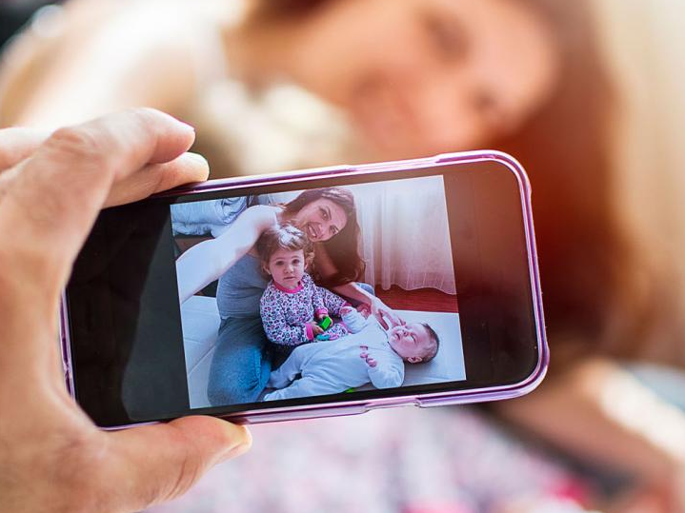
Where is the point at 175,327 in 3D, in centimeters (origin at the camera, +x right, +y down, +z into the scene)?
(-8, 3, 41)

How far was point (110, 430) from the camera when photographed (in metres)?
0.40

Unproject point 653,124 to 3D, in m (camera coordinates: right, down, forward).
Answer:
(0.42, -0.18, 1.23)

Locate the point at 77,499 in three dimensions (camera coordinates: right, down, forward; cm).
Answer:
(-11, 10, 38)

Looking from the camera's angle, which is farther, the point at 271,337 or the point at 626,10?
the point at 626,10

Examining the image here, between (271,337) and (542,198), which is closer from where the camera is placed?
(271,337)

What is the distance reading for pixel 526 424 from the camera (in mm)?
1014

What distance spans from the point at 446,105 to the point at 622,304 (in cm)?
41

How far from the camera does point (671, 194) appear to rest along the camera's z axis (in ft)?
4.17

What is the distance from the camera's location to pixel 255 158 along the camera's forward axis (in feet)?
1.90

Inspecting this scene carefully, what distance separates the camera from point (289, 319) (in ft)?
1.30

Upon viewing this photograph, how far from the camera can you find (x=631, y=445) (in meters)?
0.98

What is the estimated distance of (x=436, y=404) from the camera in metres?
0.43

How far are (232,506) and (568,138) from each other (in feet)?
1.61

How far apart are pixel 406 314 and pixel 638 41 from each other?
3.02 feet

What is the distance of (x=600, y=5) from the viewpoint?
3.28 feet

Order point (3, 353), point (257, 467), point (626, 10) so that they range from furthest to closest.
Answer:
point (626, 10), point (257, 467), point (3, 353)

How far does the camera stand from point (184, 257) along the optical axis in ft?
1.32

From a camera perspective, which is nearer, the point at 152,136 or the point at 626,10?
the point at 152,136

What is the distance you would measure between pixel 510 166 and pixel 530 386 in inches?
4.0

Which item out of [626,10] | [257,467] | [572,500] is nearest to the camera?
[257,467]

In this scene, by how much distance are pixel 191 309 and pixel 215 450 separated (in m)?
0.06

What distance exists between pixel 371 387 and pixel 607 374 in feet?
2.25
